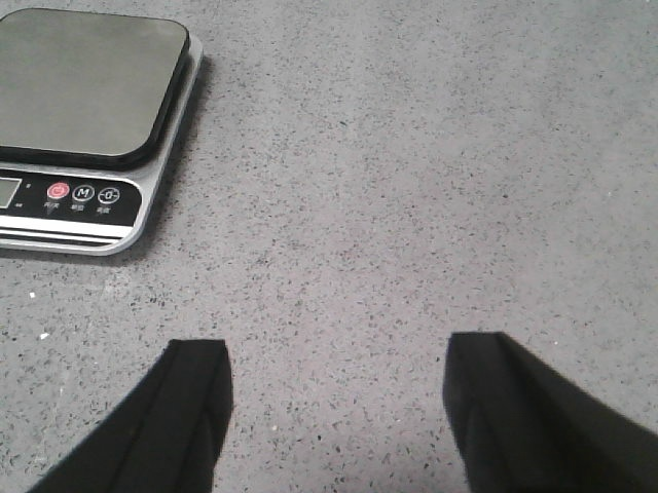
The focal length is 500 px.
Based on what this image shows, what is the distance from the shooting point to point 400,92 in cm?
40.2

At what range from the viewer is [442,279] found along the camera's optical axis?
0.30 m

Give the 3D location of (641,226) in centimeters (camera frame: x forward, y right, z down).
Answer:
(33.4, 20.6, -0.5)

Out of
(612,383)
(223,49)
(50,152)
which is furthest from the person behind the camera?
(223,49)

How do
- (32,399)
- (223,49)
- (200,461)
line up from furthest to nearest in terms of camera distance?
(223,49)
(32,399)
(200,461)

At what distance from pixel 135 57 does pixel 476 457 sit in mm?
343

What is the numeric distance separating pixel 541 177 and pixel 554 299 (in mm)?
99

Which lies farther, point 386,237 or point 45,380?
point 386,237

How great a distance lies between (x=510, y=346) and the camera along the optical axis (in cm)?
10.0

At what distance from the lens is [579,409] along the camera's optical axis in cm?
7.8

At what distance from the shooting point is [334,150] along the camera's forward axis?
0.36 meters

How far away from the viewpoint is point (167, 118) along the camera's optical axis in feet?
1.09

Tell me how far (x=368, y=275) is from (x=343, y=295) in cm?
2.0

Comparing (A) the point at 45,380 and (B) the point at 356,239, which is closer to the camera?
(A) the point at 45,380

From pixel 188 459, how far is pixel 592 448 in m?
0.06

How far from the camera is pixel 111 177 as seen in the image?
0.30 meters

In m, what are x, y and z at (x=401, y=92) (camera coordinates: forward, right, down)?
(0.402, 0.060, -0.112)

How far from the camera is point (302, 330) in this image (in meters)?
0.28

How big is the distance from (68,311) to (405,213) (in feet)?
0.67

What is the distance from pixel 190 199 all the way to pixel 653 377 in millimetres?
284

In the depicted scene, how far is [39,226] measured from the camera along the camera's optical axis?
28.0 cm

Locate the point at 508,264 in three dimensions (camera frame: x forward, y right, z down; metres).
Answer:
(0.310, 0.111, 0.018)

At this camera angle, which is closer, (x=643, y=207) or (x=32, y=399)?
(x=32, y=399)
